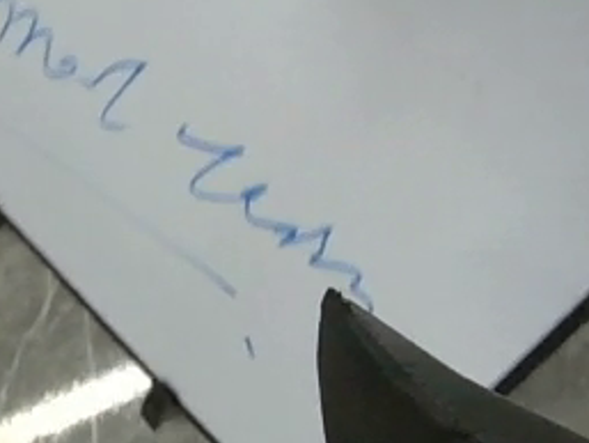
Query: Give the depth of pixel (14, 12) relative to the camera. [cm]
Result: 39.3 cm
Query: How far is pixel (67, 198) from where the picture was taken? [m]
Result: 0.429 m
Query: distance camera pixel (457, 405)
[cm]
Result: 10.0 cm
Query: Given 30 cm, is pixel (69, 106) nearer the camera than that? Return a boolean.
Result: false
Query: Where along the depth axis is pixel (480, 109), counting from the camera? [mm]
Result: 275 mm
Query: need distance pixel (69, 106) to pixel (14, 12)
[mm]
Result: 50 mm
